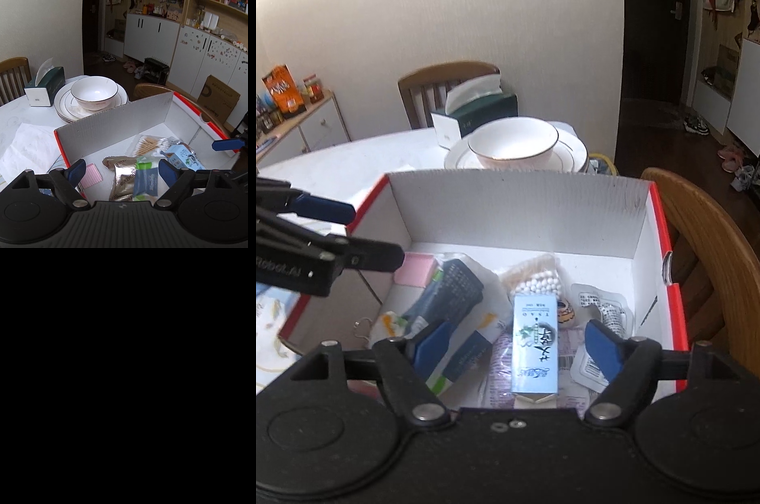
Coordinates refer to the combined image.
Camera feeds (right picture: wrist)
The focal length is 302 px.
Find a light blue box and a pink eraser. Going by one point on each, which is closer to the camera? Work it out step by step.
Light blue box: at (536, 337), depth ≈ 19.6 cm
Pink eraser: at (415, 269), depth ≈ 34.5 cm
Comparison: 19.6 < 34.5
Closer to the camera: light blue box
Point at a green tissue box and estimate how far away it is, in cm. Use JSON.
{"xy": [476, 108], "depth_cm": 48.1}
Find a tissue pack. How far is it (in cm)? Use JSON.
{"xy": [448, 297], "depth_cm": 19.4}
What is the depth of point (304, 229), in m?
0.119
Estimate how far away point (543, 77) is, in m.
1.079
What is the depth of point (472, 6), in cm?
84.8
